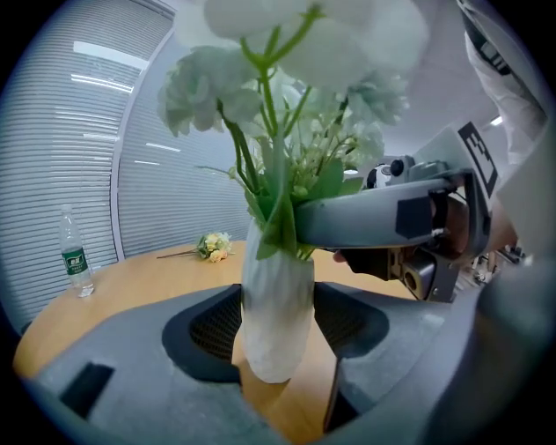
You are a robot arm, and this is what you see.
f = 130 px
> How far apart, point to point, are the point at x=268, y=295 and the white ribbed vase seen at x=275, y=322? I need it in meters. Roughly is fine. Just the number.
0.02
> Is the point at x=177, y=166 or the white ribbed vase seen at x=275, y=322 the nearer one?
white ribbed vase seen at x=275, y=322
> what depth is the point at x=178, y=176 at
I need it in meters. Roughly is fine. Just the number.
0.65
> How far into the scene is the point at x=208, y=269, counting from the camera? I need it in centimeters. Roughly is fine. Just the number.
40
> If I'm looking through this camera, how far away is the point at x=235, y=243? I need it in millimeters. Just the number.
693
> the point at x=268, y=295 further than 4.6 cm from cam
Yes.
